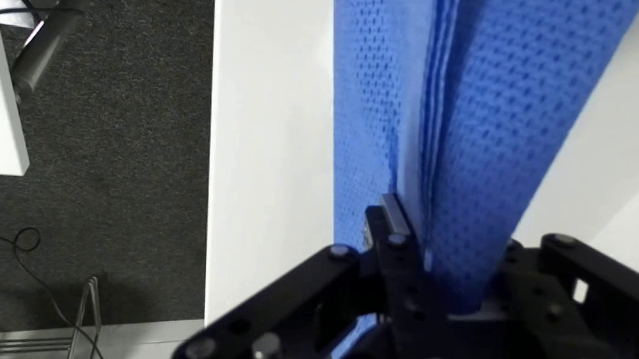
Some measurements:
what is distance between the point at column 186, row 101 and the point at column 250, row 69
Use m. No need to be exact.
About 1.2 m apart.

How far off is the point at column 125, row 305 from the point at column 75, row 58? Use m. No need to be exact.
They're about 1.3 m apart.

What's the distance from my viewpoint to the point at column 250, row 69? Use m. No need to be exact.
About 0.4 m.

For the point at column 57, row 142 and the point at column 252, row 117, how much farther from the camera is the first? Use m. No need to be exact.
About 1.1 m further away.

